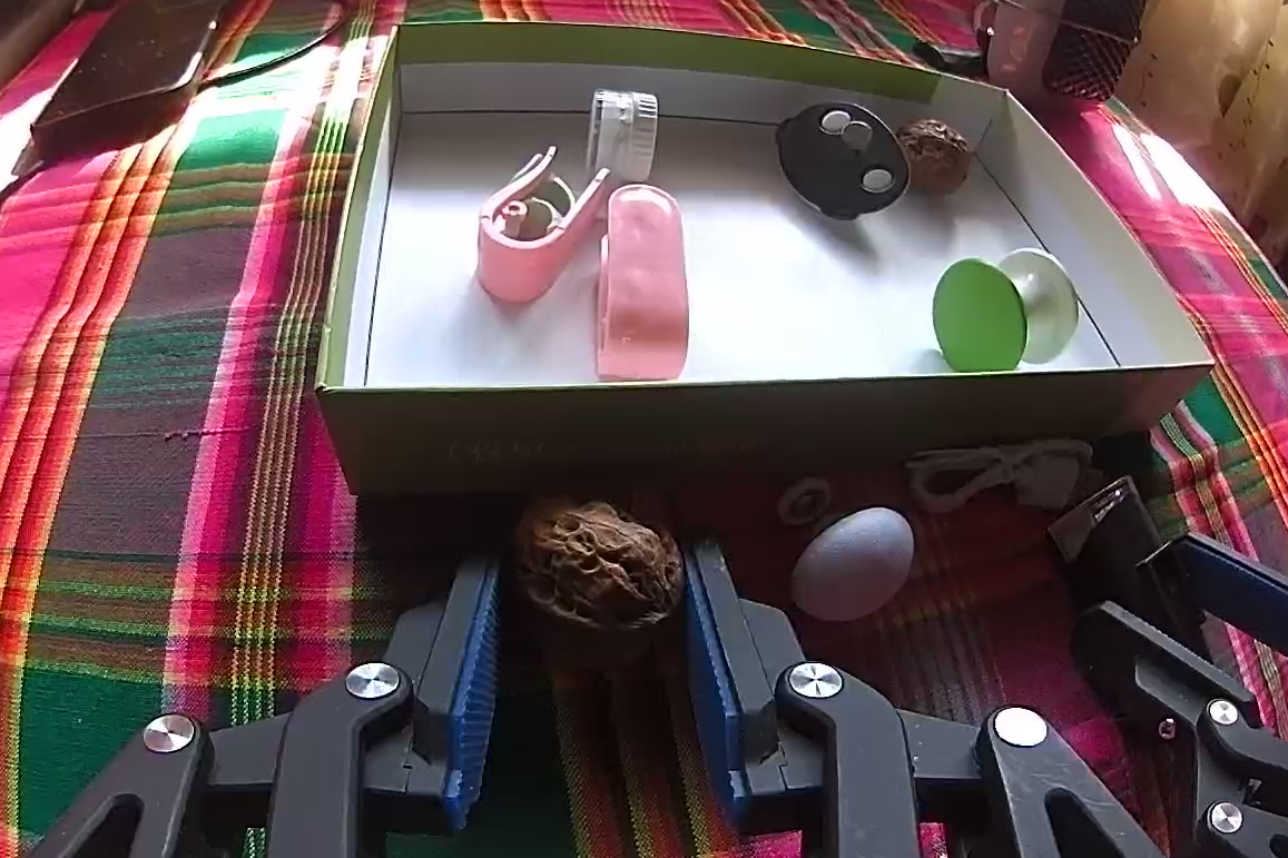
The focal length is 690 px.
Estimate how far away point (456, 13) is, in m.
0.276
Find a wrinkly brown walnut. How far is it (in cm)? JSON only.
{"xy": [937, 154], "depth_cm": 20.9}
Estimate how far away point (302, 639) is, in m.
0.113
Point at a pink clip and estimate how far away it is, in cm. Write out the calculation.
Position in the image: (641, 329)
Opposite edges: (599, 282), (686, 282)
Span in the image = 686 - 599 = 87 px
Physical span: about 1.9 cm
Distance from the camera = focal length * physical span / span in the image = 690 * 1.9 / 87 = 15.1 cm
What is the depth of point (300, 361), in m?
0.152
